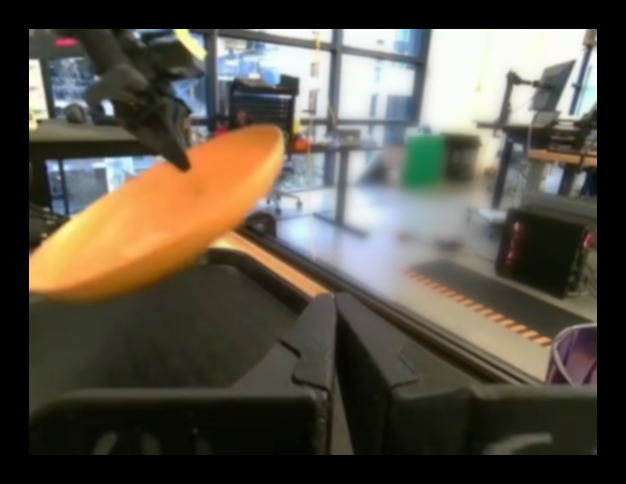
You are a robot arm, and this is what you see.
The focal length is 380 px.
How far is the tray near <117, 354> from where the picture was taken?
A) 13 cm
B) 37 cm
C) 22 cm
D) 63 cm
B
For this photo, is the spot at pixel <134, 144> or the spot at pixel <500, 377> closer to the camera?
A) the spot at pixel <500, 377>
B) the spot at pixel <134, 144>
A
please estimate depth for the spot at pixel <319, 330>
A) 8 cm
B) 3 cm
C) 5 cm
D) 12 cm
A
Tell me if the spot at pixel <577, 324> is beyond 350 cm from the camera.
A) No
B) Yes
A
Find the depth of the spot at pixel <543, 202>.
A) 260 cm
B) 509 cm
A
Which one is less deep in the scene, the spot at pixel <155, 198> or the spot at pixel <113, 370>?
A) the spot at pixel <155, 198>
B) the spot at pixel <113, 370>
B
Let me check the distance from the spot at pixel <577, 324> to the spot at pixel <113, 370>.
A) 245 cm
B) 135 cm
A
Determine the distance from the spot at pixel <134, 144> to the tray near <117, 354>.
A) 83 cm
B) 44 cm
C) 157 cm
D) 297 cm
A
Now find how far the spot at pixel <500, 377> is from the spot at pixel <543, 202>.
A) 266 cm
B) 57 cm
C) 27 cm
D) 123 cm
A
